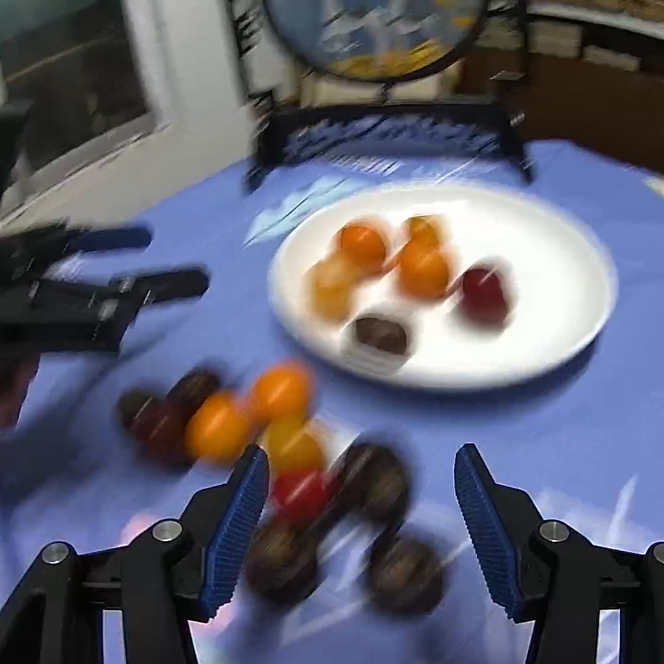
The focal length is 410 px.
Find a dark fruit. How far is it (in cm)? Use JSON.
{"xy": [486, 307], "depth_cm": 24.6}
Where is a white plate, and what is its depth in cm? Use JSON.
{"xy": [559, 274], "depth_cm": 29.4}
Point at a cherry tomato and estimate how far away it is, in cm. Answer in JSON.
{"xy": [220, 429], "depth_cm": 20.1}
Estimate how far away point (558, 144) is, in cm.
55.6
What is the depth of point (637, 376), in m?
0.23
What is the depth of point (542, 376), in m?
0.24
